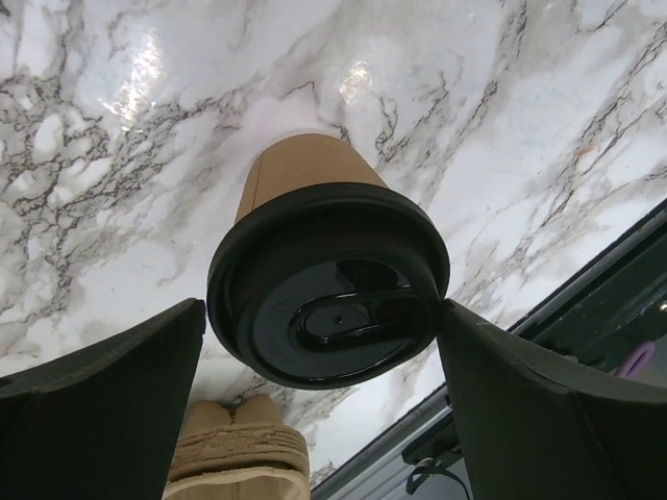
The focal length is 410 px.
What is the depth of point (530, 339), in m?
0.36
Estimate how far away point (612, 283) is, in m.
0.33
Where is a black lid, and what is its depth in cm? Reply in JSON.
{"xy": [327, 281], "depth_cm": 11.6}
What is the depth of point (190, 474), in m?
0.25
